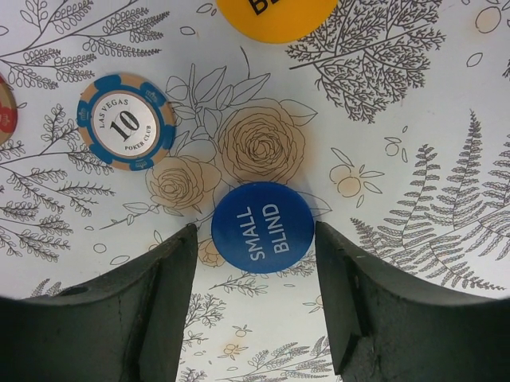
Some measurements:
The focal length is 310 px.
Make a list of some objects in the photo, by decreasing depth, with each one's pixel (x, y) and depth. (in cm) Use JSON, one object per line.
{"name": "blue poker chip", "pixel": [258, 228], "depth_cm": 13.9}
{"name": "blue poker chip", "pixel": [123, 119], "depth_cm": 12.8}
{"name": "red poker chip", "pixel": [8, 107], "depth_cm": 12.5}
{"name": "yellow blind button", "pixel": [264, 21], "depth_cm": 11.5}

